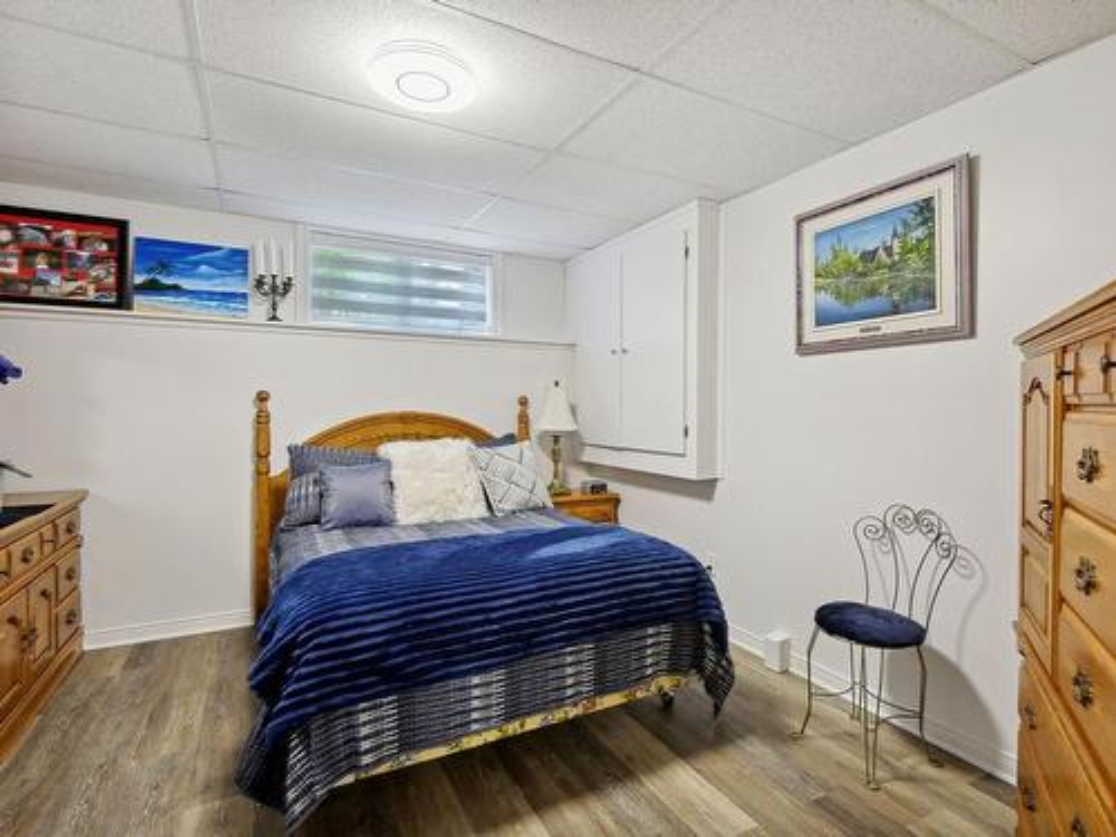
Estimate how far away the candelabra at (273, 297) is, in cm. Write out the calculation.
Opposite edges: (273, 273), (273, 322)
True size ≈ 29.4 cm
Size in the image = 322 - 273 = 49 px
Focal length ≈ 570 px
Distance from the camera = focal length * true size / size in the image = 570 * 29.4 / 49 = 342.0 cm
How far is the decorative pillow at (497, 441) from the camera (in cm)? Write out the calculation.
Opposite edges: (477, 446), (517, 437)
True size ≈ 27.8 cm
Size in the image = sqrt((517 - 477)^2 + (446 - 437)^2) = 41 px
Distance from the camera = focal length * true size / size in the image = 570 * 27.8 / 41 = 386.5 cm
